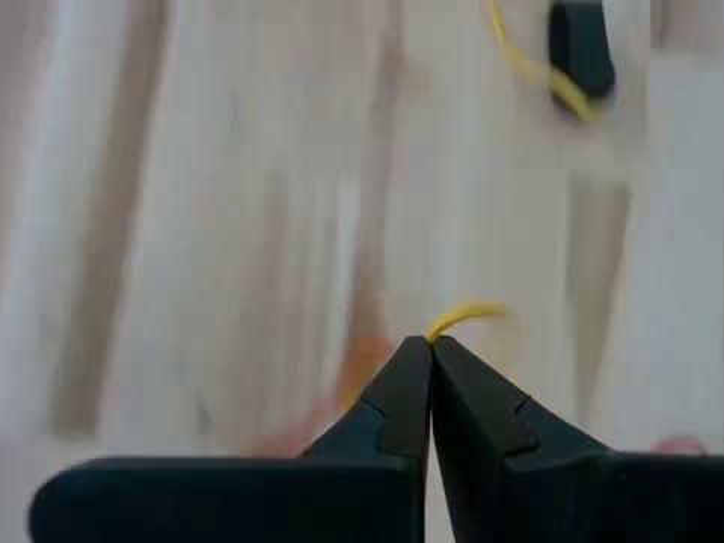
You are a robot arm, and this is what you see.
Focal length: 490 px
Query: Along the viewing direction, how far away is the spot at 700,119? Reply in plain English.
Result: Approximately 23.0 cm.
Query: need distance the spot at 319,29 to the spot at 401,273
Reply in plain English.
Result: They're about 11.2 cm apart.
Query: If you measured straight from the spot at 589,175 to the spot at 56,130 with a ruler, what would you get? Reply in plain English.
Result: It's about 22.6 cm.
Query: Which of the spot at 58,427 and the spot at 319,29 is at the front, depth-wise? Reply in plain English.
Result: The spot at 58,427, by the look of it.
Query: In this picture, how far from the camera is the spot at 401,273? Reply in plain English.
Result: Roughly 20.5 cm from the viewpoint.
